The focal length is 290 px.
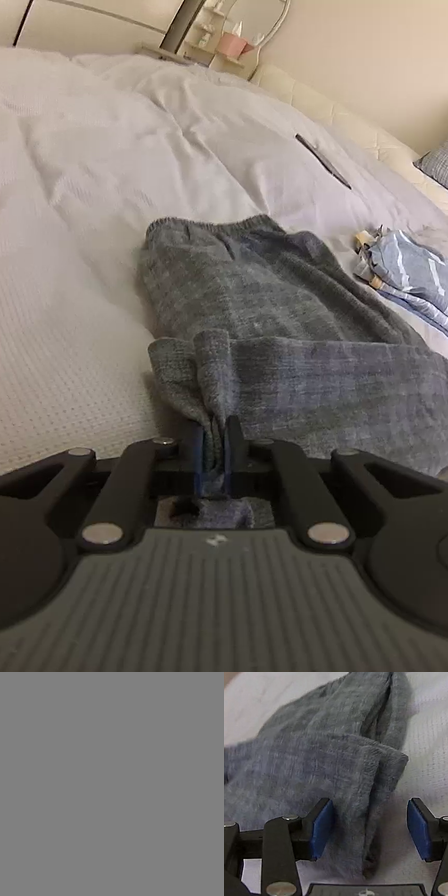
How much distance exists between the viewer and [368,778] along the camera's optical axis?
0.423 ft

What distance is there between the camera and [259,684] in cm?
77.4

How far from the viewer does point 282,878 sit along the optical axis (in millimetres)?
67

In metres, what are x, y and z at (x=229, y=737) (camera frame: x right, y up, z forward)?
(-0.238, 0.096, 0.602)

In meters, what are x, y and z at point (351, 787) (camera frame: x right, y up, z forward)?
(0.007, -0.002, 0.132)

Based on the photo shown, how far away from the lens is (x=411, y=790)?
174 millimetres

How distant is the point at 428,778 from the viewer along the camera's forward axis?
17.3 cm

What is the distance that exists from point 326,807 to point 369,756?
30 millimetres

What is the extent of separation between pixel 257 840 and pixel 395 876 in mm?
71

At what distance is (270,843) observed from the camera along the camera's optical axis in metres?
0.085

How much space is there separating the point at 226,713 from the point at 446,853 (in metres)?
0.777

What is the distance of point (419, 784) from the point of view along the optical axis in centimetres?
17.3

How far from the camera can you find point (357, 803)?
0.422 feet

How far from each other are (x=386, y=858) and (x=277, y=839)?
0.076 meters

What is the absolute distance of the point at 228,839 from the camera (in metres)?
0.084

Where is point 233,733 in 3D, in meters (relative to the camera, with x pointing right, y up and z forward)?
(-0.234, 0.107, 0.611)

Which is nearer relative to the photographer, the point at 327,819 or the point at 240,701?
the point at 327,819

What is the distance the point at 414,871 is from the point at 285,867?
7.6cm

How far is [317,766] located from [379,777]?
33 mm
